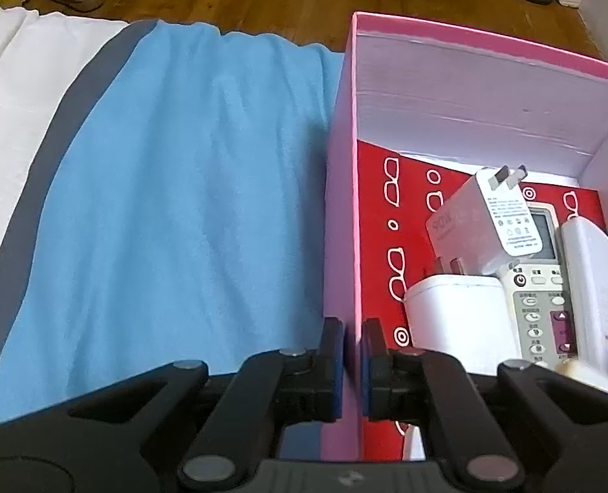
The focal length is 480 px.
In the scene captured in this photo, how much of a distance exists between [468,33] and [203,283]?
0.199 meters

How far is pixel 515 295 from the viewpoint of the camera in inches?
9.72

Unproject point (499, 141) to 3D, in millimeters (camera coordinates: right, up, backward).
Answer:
(127, 69, -295)

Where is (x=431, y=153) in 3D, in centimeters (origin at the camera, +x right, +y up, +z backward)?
(8.3, 6.1, -30.5)

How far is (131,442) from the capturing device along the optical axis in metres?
0.066

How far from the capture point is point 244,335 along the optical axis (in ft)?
0.822

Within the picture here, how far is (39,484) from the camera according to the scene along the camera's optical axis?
0.055 m

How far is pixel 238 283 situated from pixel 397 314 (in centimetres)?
8.7

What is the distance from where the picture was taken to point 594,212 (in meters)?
0.297

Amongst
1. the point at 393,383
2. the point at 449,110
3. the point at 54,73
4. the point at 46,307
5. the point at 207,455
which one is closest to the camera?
the point at 207,455

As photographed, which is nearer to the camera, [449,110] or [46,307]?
[46,307]

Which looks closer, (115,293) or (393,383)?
(393,383)

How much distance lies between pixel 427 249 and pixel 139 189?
0.176 meters

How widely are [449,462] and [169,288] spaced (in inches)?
8.52

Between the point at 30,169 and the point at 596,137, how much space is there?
386 mm

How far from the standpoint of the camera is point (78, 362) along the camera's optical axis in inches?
8.99

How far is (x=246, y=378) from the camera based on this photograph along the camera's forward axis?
9.2 centimetres

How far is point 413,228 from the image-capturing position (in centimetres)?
26.9

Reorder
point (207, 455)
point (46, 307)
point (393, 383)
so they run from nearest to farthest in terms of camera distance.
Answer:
point (207, 455) < point (393, 383) < point (46, 307)

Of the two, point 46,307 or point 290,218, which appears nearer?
point 46,307

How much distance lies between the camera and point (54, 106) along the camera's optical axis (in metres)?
0.308

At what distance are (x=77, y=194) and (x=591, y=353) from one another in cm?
31.2

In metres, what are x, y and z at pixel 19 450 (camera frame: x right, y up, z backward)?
(-0.045, -0.032, -0.061)
